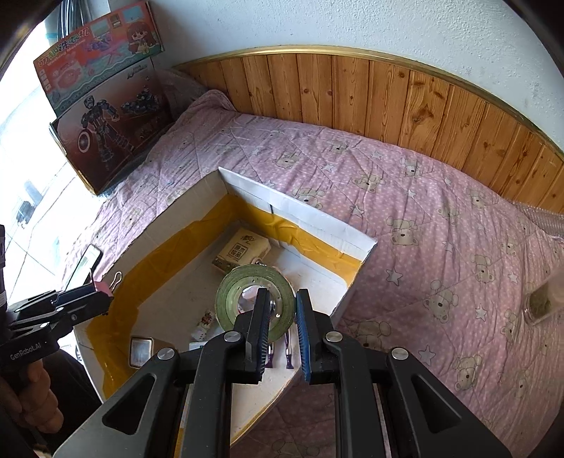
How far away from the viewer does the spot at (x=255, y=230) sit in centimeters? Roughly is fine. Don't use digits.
thirty-four centimetres
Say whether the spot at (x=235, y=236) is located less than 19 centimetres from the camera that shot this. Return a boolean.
false
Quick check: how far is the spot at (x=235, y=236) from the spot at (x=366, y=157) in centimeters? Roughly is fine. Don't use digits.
thirty-three centimetres
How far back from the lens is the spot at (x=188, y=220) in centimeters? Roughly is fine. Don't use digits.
twenty-eight centimetres
